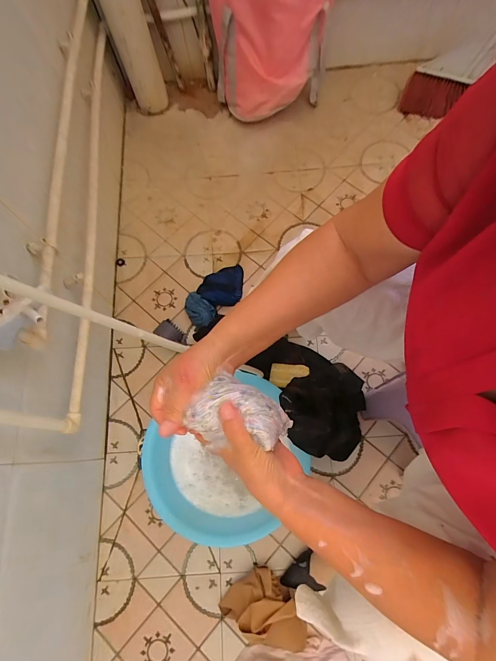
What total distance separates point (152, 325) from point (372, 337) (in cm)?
64.1

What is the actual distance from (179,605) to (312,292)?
0.768m

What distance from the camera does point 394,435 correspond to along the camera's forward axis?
0.747 meters

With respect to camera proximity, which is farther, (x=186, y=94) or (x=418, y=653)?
(x=186, y=94)

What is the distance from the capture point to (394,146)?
43.05 inches

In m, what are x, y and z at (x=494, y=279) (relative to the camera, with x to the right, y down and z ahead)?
(0.170, -0.033, 0.207)

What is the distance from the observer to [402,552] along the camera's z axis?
0.242 meters

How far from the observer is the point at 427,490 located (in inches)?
14.60

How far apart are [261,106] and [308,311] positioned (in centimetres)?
97.7

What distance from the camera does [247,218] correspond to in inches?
40.77

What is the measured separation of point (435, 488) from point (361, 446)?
1.283 ft

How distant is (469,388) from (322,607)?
33.7 cm

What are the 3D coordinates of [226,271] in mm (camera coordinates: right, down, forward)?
(-58, -167, 972)

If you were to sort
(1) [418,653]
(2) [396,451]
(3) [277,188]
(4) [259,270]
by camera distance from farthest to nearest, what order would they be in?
(3) [277,188] → (4) [259,270] → (2) [396,451] → (1) [418,653]

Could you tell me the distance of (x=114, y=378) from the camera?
2.792 feet

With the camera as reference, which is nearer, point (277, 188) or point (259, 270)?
point (259, 270)

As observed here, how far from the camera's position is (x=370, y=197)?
0.340 metres

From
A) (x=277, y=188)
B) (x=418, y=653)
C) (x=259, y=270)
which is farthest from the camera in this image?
(x=277, y=188)

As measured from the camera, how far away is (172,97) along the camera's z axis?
1158 millimetres

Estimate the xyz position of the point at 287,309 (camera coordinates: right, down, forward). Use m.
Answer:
(0.047, -0.019, 0.354)

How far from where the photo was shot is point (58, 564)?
22.47 inches

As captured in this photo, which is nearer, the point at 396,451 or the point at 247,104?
the point at 396,451

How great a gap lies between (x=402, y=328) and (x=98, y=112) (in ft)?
3.188
